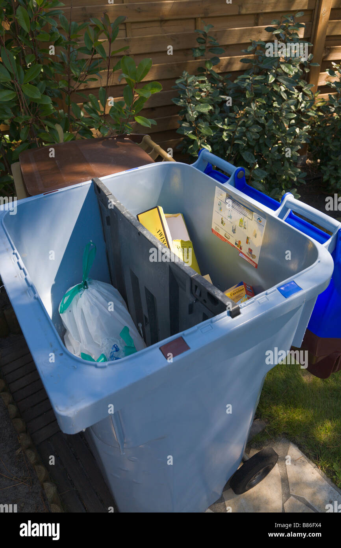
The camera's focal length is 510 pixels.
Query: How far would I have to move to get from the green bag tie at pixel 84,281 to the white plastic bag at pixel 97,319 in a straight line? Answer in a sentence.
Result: From the green bag tie at pixel 84,281 to the white plastic bag at pixel 97,319 it is 0.12 m.
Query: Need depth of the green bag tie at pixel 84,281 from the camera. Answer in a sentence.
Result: The camera is separated from the green bag tie at pixel 84,281 by 1.42 m.
